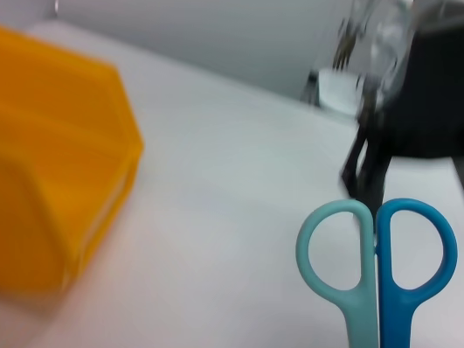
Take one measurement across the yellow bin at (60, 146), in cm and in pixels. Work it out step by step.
Physical size: about 18.0 cm
Edges: (60, 50), (60, 289)
Size in pixels = 289 - 50 = 239 px
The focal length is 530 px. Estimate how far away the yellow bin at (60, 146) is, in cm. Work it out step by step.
Distance = focal length * physical size / size in pixels = 530 * 18.0 / 239 = 39.9 cm
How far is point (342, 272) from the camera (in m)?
0.484
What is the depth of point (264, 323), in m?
0.407
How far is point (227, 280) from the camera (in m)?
0.433
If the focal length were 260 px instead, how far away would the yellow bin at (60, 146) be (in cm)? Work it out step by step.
Distance = focal length * physical size / size in pixels = 260 * 18.0 / 239 = 19.6 cm
